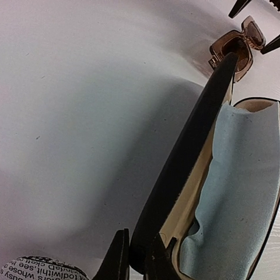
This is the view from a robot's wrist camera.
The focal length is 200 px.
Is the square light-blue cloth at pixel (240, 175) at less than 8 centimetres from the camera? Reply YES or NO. NO
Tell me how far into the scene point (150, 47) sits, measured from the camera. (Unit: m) 0.178 metres
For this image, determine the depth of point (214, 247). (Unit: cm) 10.6 centimetres
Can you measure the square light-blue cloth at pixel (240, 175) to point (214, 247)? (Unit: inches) 1.9 inches
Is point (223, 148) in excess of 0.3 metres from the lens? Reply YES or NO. NO
